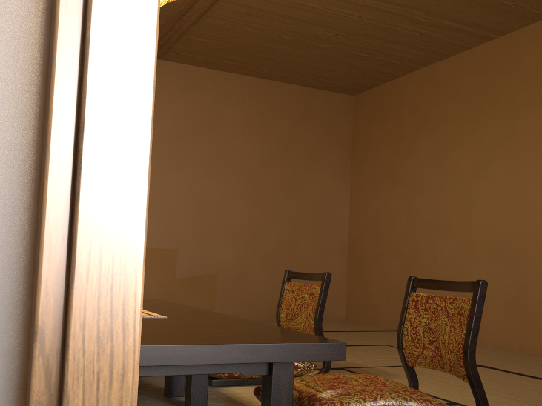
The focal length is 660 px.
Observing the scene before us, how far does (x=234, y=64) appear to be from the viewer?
6.43 metres

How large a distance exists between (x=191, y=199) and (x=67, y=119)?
6.26m

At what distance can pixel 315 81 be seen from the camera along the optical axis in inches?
271

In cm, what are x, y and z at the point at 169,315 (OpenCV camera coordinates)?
(-39, 43, 253)

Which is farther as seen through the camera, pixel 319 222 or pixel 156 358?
pixel 319 222

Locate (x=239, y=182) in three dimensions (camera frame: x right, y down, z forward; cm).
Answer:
(-31, -20, 668)

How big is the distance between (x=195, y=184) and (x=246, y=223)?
2.14 ft

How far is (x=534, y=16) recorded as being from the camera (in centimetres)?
486

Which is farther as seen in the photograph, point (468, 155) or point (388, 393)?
point (468, 155)

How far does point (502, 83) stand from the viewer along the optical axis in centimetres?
523

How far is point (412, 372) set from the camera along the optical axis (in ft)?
8.61

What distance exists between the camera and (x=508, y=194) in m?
5.05

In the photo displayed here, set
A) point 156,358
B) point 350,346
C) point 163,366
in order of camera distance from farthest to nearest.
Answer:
point 350,346
point 163,366
point 156,358

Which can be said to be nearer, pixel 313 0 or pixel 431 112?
pixel 313 0

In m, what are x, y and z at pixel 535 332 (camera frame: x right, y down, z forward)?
(1.93, 0.94, 4.68)

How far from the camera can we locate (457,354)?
2271 millimetres

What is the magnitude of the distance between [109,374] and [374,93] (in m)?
6.93

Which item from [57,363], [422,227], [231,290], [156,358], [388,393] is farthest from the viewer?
[231,290]

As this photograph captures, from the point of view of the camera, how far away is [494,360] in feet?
14.1

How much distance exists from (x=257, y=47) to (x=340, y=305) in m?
2.89

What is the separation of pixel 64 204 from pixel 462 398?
2967 mm

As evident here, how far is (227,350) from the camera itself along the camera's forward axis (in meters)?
1.67

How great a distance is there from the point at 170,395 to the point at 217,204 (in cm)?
393
